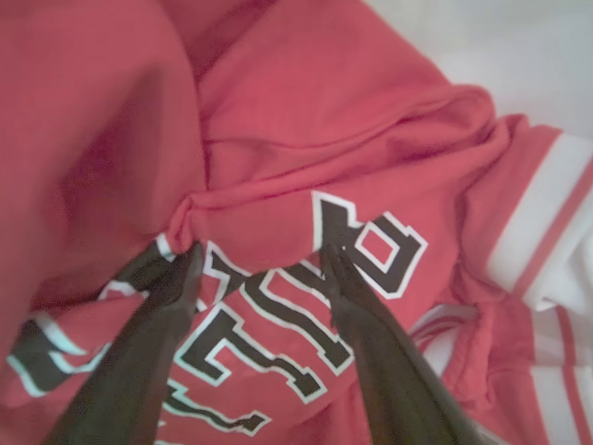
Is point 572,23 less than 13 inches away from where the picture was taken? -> Yep
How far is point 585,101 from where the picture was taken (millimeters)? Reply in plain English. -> In this image, the depth of point 585,101 is roughly 185 millimeters.
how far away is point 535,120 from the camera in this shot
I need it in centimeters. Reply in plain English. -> The range from the camera to point 535,120 is 18.8 centimeters.
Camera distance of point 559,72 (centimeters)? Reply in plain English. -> The camera is separated from point 559,72 by 17.6 centimeters.
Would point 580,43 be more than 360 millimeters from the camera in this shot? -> Nope
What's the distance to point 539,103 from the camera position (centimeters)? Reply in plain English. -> The distance from the camera to point 539,103 is 18.5 centimeters.
